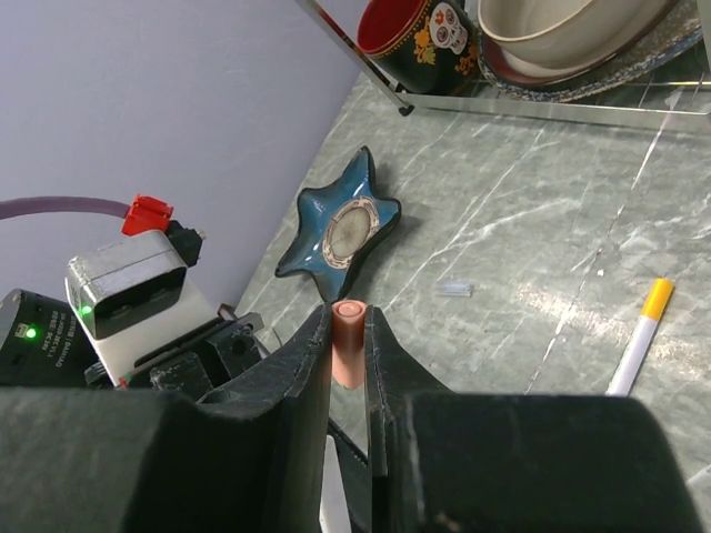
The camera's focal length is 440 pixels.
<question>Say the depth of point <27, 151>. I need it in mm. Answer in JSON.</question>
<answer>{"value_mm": 550}</answer>
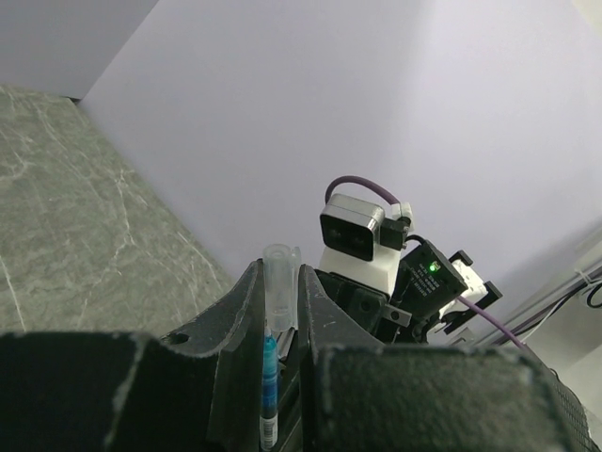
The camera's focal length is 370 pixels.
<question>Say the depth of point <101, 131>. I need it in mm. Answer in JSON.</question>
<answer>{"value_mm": 862}</answer>
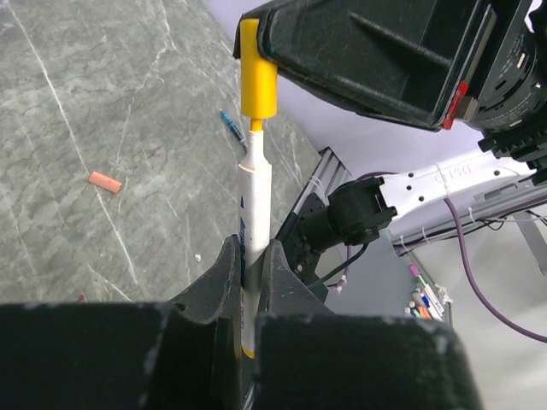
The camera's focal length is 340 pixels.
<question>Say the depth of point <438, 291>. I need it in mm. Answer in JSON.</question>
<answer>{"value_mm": 907}</answer>
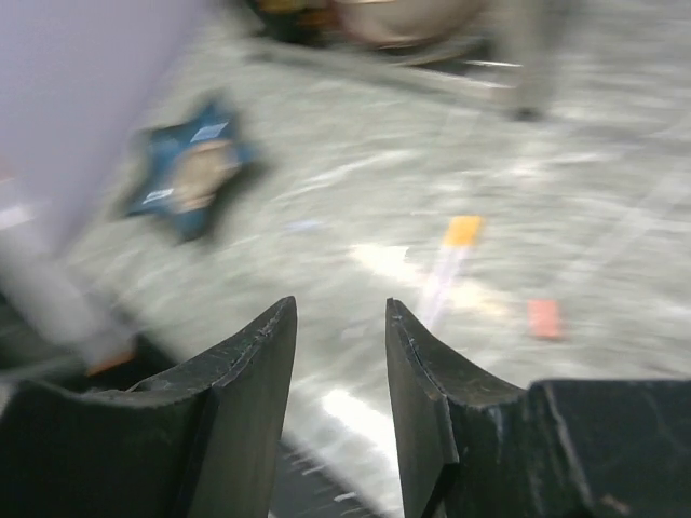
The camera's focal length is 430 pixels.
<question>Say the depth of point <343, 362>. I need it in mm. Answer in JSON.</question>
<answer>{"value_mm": 408}</answer>
